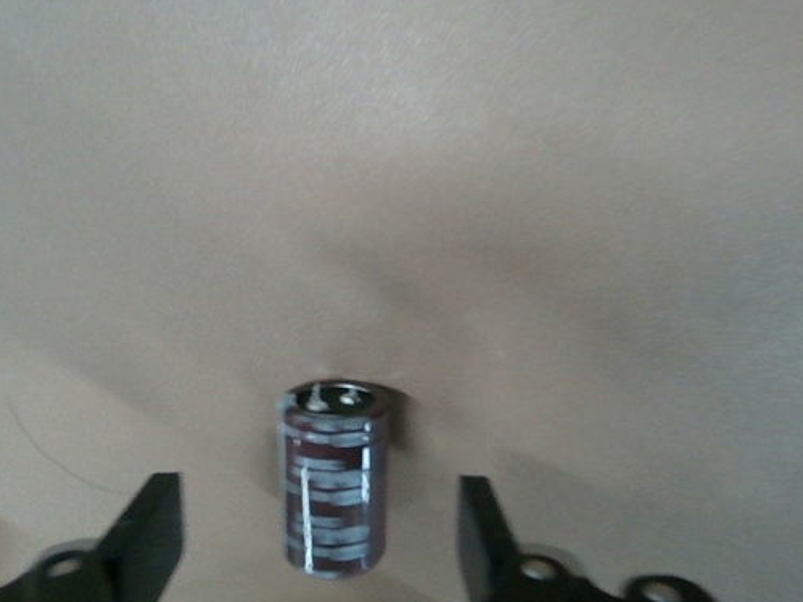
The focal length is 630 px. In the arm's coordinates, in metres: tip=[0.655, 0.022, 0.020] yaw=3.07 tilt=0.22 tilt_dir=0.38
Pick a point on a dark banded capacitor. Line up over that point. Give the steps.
Dark banded capacitor: pixel (332, 419)
Spot straight below the gripper: (318, 521)
Offset right in the image ≈ 0.004 m
Offset up in the image ≈ 0.027 m
Image right, in the arm's axes = (cos(yaw), sin(yaw)) = (cos(3.07), sin(3.07)) = (-0.997, 0.072)
Image up, in the arm's axes = (-sin(yaw), cos(yaw)) = (-0.072, -0.997)
Move = offset right * image right + offset up * image up = 0.004 * (-0.997, 0.072) + 0.027 * (-0.072, -0.997) = (-0.006, -0.027) m
New position = tip + move = (0.655, 0.022) + (-0.006, -0.027) = (0.649, -0.005) m
Length of the move = sqrt((-0.006)^2 + (-0.027)^2) = 0.028 m
Lined up to begin with (within 0.02 m)? 0.028 >= 0.02, so no
